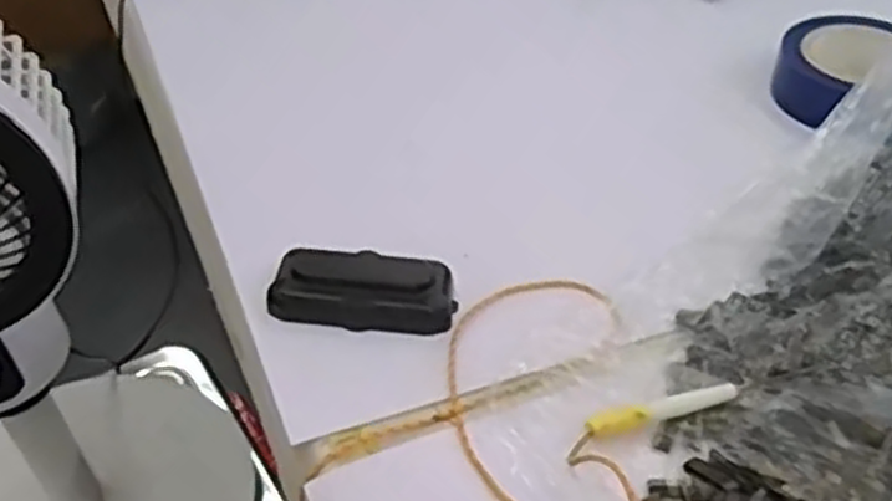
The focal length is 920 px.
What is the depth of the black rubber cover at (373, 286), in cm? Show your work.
Endpoints: (267, 291), (457, 302)
Actual size ≈ 11.4 cm
Size in the image = sqrt((457 - 267)^2 + (302 - 291)^2) = 190 px
Distance = focal length * actual size / size in the image = 920 * 11.4 / 190 = 55.2 cm
